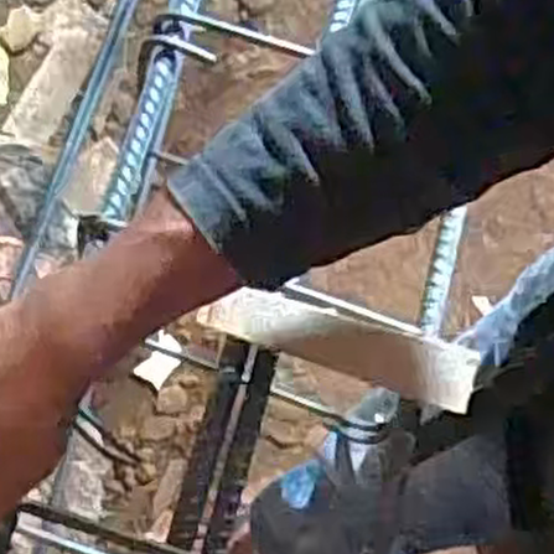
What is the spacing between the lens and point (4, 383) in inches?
14.95

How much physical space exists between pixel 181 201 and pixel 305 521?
79.9cm

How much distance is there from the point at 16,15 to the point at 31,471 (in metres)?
1.242

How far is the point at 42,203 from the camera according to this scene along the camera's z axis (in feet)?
4.571

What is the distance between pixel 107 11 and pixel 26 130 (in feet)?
0.759

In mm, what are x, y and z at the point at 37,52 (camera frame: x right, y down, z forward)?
(-367, -345, 1486)

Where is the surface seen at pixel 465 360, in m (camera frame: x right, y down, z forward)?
(0.095, 0.043, 0.521)

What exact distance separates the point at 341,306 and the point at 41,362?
0.187m

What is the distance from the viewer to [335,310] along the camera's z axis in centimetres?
51.8

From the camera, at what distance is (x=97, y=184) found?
1.445m

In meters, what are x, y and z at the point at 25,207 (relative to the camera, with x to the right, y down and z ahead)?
(-0.359, -0.100, 1.375)

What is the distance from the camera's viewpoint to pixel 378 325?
1.705 feet

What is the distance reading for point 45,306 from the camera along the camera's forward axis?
0.385 metres

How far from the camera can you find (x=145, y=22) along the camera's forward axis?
149.3 centimetres

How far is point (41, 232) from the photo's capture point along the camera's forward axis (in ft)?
4.510

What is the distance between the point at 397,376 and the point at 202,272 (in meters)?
0.164

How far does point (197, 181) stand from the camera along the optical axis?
0.394 m
